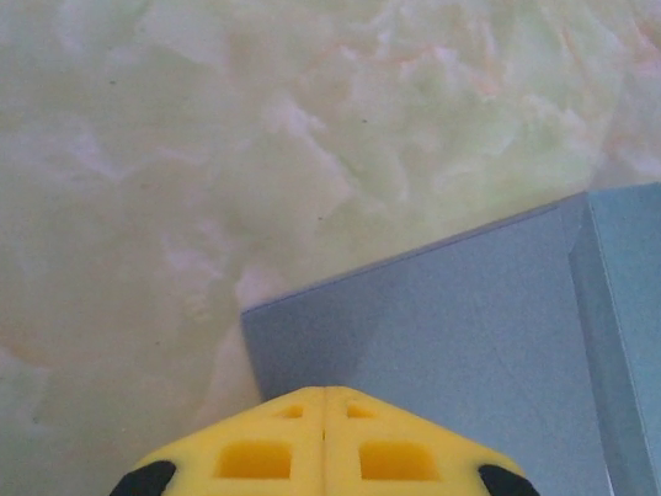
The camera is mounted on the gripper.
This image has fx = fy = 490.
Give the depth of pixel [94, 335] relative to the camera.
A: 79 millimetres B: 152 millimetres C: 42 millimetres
A
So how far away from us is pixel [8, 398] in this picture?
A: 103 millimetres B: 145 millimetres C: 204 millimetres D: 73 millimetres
D
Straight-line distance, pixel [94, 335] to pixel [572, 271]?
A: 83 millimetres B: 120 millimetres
B
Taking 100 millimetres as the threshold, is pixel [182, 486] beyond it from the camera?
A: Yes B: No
B
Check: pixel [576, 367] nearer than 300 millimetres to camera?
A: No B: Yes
B
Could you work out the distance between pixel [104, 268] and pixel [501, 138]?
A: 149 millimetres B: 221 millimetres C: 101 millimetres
C
